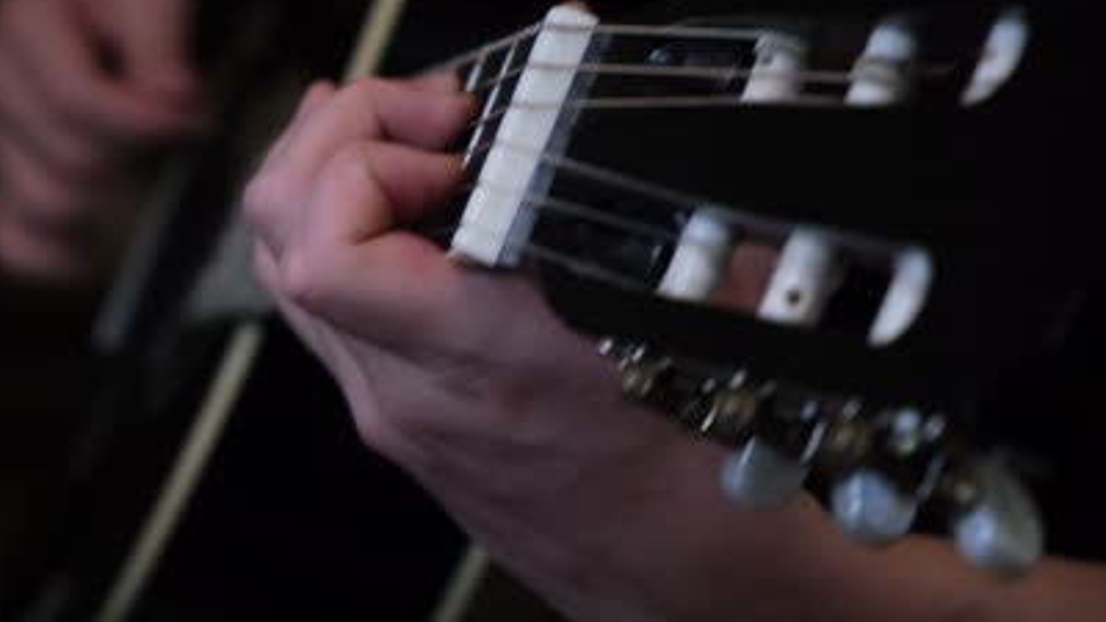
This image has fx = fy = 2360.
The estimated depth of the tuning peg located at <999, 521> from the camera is 41.5 cm.
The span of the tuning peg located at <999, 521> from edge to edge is 1.5 cm.
